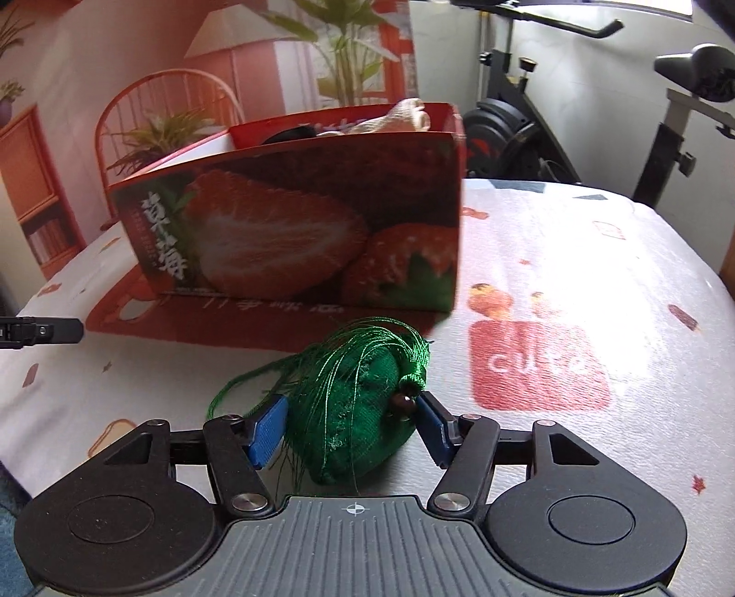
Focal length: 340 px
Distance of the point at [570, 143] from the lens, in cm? About 91.5cm
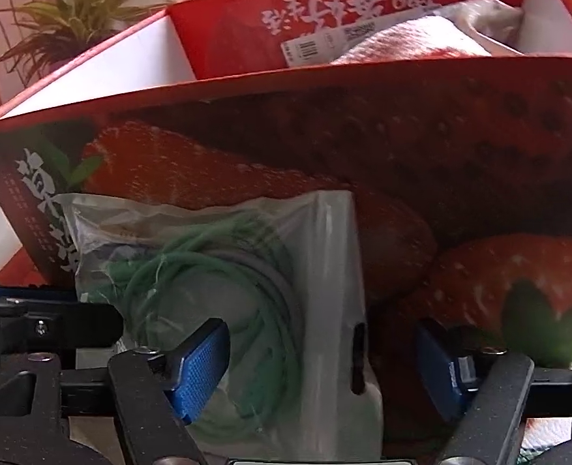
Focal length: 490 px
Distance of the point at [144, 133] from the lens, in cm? About 17.5cm
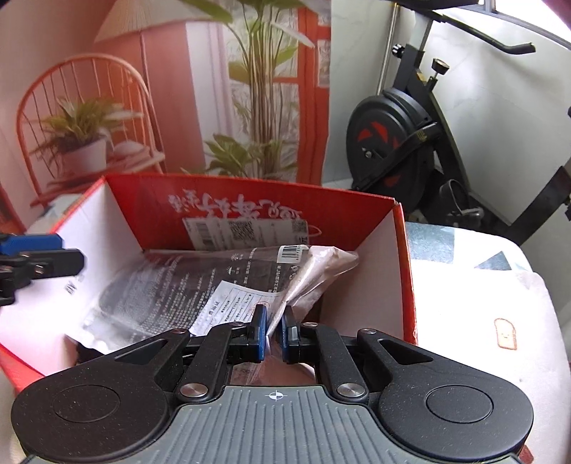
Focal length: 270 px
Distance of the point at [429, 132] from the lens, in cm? About 64.9cm
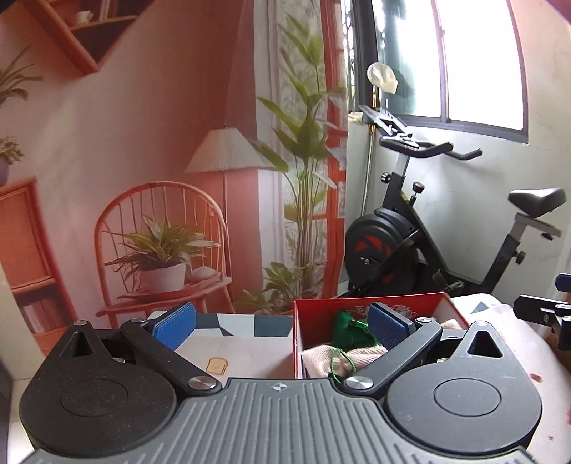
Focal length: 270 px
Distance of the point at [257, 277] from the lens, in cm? About 94.5cm
